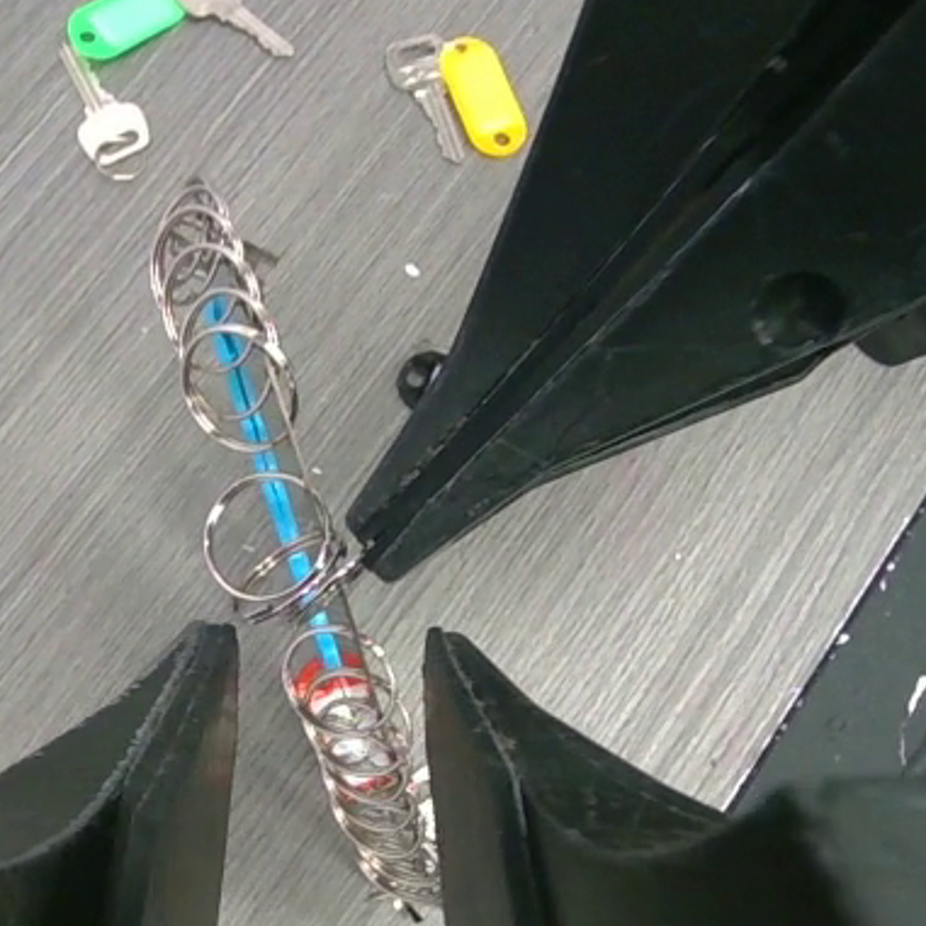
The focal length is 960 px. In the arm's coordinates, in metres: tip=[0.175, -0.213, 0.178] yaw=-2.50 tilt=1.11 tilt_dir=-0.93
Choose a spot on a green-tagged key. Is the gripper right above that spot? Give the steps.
Green-tagged key: pixel (117, 23)
Spot straight below the gripper: (328, 702)
Error right in the image ≈ -0.078 m
Error up in the image ≈ 0.243 m
Image right, in the arm's axes = (cos(yaw), sin(yaw)) = (cos(-2.50), sin(-2.50)) = (-0.801, -0.598)
Image up, in the arm's axes = (-sin(yaw), cos(yaw)) = (0.598, -0.801)
Move = error right × image right + error up × image up = -0.078 × (-0.801, -0.598) + 0.243 × (0.598, -0.801) = (0.208, -0.148) m
New position = tip + move = (0.175, -0.213) + (0.208, -0.148) = (0.383, -0.361) m
Length of the move = √(0.208² + (-0.148)²) = 0.255 m
Lined up (within 0.02 m)? 0.255 ≥ 0.02, so no
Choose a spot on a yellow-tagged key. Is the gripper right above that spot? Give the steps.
Yellow-tagged key: pixel (475, 74)
Spot straight below the gripper: (328, 702)
Error right in the image ≈ 0.052 m
Error up in the image ≈ 0.226 m
Image right, in the arm's axes = (cos(yaw), sin(yaw)) = (cos(-2.50), sin(-2.50)) = (-0.801, -0.598)
Image up, in the arm's axes = (-sin(yaw), cos(yaw)) = (0.598, -0.801)
Move = error right × image right + error up × image up = 0.052 × (-0.801, -0.598) + 0.226 × (0.598, -0.801) = (0.093, -0.212) m
New position = tip + move = (0.175, -0.213) + (0.093, -0.212) = (0.268, -0.425) m
Length of the move = √(0.093² + (-0.212)²) = 0.232 m
Lined up (within 0.02 m)? 0.232 ≥ 0.02, so no
